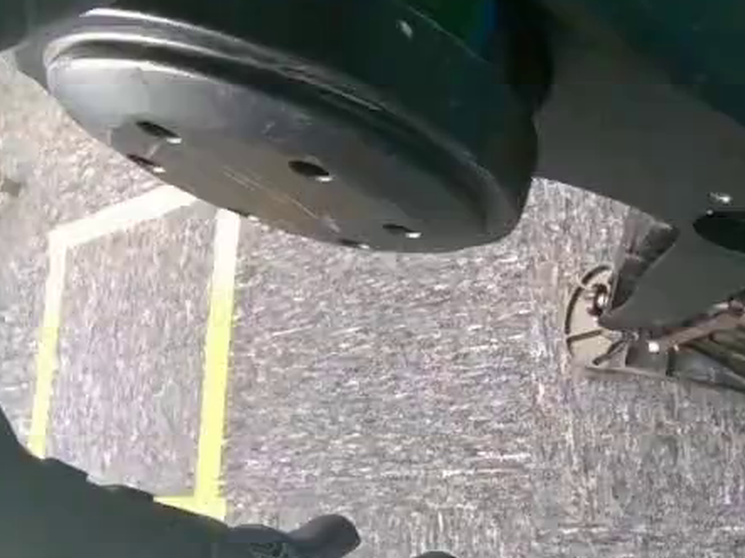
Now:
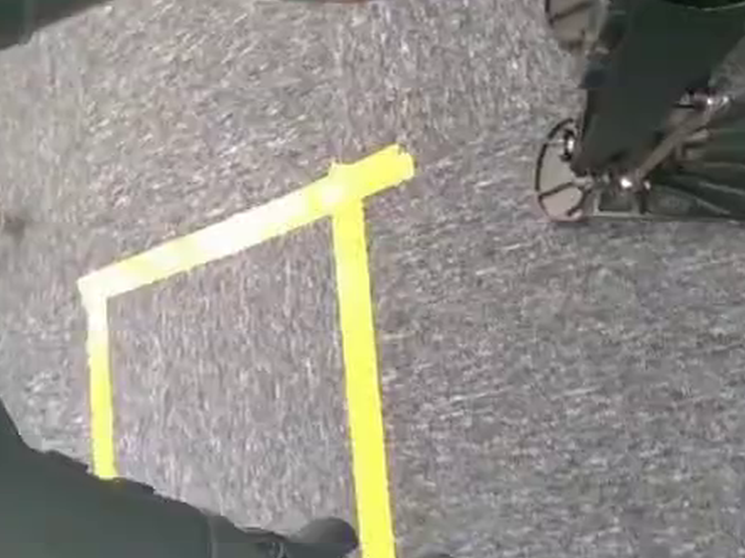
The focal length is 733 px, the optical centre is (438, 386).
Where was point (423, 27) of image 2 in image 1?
hidden
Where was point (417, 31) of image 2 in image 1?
hidden
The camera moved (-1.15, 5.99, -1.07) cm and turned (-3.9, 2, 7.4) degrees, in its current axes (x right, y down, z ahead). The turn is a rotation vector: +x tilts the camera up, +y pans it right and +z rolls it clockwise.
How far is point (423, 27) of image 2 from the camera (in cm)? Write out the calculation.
Match in image 1: hidden, so can't triangulate
Estimated depth: about 70.0 cm
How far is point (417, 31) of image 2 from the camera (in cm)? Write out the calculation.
Match in image 1: hidden, so can't triangulate
Estimated depth: about 70.4 cm
